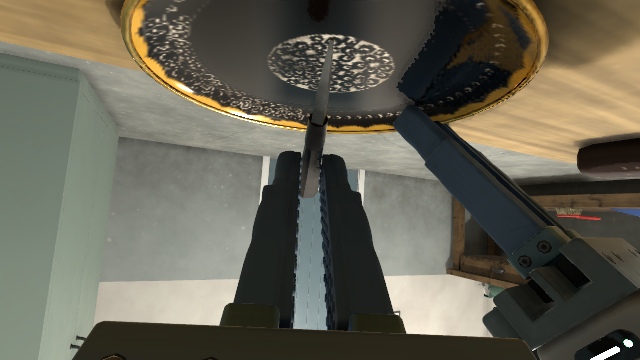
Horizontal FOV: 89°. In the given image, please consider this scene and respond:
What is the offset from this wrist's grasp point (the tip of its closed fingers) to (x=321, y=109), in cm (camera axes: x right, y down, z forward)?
(0.5, -1.9, -5.1)

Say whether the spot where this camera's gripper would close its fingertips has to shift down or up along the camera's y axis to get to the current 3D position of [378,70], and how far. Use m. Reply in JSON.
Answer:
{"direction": "up", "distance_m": 0.046}

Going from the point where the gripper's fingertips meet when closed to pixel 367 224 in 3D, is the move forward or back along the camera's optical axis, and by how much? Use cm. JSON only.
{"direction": "back", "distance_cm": 5.7}

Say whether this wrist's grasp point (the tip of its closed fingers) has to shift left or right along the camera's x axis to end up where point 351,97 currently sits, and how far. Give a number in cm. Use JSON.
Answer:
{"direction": "right", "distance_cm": 2.4}

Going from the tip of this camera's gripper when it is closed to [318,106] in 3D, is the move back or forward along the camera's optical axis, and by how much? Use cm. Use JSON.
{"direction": "back", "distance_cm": 5.2}

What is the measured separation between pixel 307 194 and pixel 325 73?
10.1 cm

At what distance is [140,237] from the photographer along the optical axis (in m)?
2.075

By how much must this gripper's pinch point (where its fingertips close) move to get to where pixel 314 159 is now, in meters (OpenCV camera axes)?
(0.002, -0.003, -0.016)

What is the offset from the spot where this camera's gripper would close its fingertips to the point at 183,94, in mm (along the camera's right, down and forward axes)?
(-71, -41, 13)

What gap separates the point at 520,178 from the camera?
2.713 m

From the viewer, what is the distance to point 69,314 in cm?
122.5

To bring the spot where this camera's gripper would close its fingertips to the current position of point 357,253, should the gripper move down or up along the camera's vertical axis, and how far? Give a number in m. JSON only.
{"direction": "down", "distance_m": 0.028}

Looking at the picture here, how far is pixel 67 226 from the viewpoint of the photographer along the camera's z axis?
1.072 m

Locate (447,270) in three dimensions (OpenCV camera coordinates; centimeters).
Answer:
(119.5, 84.8, 305.6)

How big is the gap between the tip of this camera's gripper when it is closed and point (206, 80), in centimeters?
7.6

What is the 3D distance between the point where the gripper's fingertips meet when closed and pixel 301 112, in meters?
0.071

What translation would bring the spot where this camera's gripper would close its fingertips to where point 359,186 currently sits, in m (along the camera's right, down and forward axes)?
(0.342, 0.062, 2.610)

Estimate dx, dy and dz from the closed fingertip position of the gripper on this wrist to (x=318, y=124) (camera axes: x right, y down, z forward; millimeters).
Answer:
(4, -15, -42)
